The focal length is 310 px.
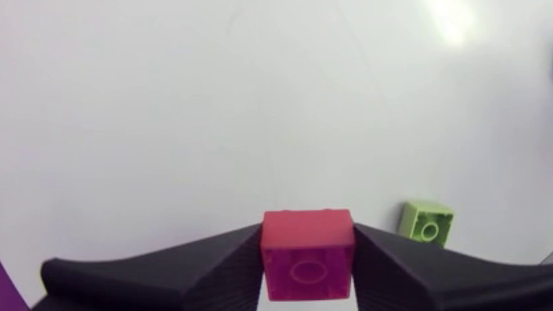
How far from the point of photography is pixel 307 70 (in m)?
0.188

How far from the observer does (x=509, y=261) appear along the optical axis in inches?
8.25

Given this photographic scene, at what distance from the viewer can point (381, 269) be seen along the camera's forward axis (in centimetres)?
6.7

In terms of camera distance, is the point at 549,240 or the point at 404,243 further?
the point at 549,240

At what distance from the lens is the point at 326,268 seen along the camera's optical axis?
96 mm

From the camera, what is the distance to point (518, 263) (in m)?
0.210

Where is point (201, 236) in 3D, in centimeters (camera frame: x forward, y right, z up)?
(20.5, -5.3, -5.6)

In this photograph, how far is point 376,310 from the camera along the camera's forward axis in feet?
0.227

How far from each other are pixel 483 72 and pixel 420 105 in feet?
0.210

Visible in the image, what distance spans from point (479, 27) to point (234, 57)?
0.184m

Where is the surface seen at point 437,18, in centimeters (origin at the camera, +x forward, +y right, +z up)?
(18.1, 11.4, 9.9)

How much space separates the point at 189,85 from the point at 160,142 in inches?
1.66

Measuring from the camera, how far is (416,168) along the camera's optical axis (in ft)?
0.645

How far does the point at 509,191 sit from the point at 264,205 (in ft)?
0.658

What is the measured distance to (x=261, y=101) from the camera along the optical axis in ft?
0.627

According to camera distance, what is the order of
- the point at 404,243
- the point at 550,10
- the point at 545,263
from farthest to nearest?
the point at 545,263 > the point at 550,10 > the point at 404,243

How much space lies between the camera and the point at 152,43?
0.186 m

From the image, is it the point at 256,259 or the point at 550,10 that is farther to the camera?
the point at 550,10

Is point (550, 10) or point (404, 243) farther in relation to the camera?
point (550, 10)

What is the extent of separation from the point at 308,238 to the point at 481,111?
0.593 ft

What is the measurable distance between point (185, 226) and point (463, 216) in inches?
8.22

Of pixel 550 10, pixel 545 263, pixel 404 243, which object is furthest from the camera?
pixel 545 263

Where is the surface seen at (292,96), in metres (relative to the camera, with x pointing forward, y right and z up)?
(0.190, 0.010, 0.037)
